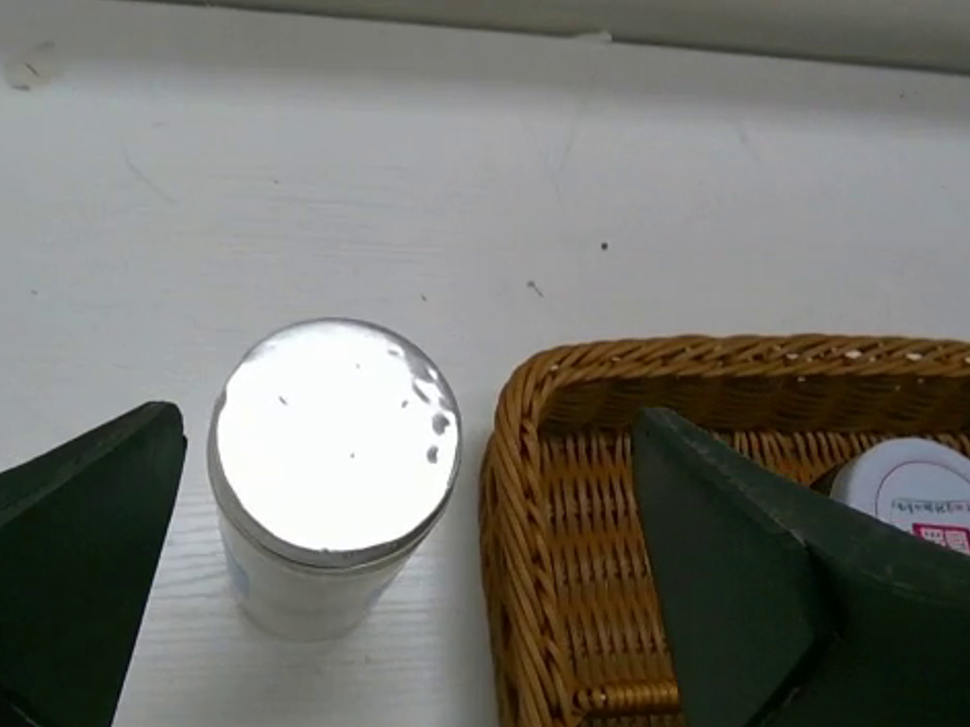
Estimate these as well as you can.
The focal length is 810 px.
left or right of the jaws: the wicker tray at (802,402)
right
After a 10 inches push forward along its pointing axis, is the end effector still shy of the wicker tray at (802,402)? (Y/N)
N
